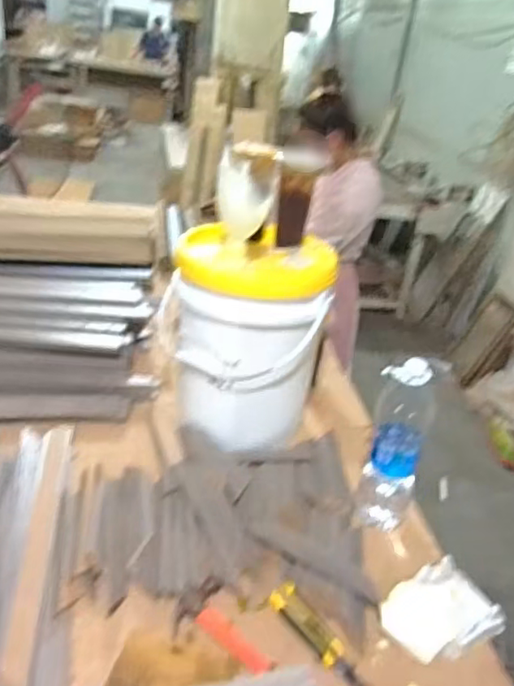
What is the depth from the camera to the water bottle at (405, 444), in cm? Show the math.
Edge pixels: (415, 356), (376, 528)
Real size across the line of sight ≈ 29.7 cm
Size in pixels = sqrt((415 - 376)^2 + (528 - 356)^2) = 176 px
Focal length ≈ 580 px
Distance = focal length * real size / size in pixels = 580 * 29.7 / 176 = 97.9 cm
